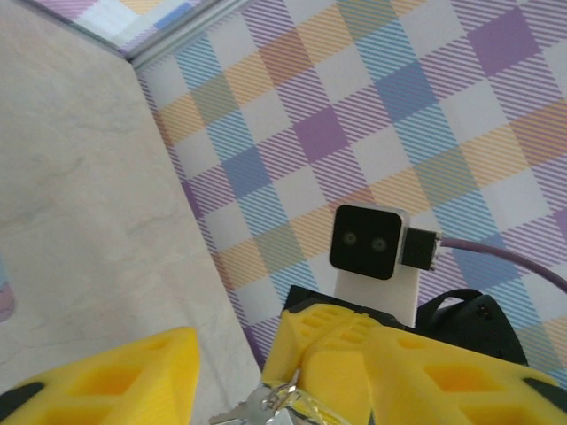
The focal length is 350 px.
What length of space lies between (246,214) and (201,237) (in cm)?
11.0

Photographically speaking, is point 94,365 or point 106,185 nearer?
point 94,365

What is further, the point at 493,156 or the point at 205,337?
the point at 493,156

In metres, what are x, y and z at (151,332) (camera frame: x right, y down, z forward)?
(-0.173, 0.163, 0.474)

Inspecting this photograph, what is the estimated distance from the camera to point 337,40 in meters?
0.69

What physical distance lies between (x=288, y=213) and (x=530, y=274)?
0.46m

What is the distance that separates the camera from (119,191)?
53.4 centimetres

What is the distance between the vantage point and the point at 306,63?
2.306ft

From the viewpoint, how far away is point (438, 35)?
63.6cm

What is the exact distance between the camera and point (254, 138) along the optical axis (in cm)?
74.0

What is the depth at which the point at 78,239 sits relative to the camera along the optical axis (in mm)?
427

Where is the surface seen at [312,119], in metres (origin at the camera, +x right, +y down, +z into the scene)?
(0.069, -0.190, 0.706)

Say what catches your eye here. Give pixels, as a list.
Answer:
- silvery key [237, 410]

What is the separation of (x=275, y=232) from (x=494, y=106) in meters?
0.47

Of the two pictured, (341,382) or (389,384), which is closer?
(389,384)

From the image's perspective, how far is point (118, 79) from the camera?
665 millimetres

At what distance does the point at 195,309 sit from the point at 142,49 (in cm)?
57.7

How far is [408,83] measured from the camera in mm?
654
